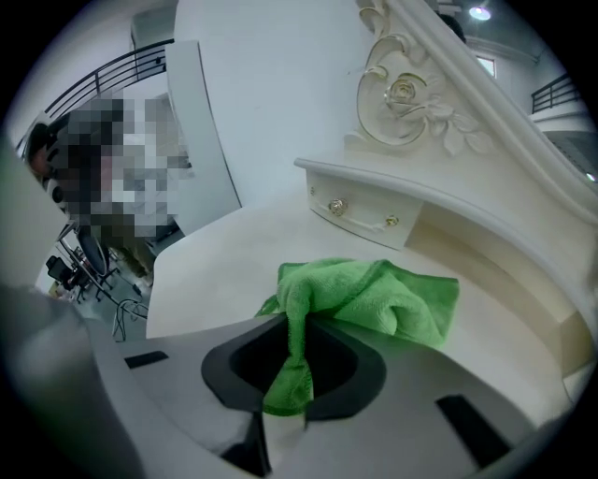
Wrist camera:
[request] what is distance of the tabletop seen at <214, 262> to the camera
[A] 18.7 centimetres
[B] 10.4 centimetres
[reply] [A] 18.7 centimetres
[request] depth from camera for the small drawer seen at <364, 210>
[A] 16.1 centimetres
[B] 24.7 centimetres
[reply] [A] 16.1 centimetres
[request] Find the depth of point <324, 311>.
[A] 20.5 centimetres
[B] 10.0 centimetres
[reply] [B] 10.0 centimetres
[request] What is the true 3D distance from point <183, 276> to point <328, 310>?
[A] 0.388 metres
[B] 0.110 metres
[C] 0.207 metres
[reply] [C] 0.207 metres
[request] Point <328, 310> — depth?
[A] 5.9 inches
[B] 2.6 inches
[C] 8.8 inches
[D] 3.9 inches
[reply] [D] 3.9 inches
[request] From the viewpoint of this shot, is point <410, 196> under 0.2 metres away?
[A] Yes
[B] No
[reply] [A] Yes
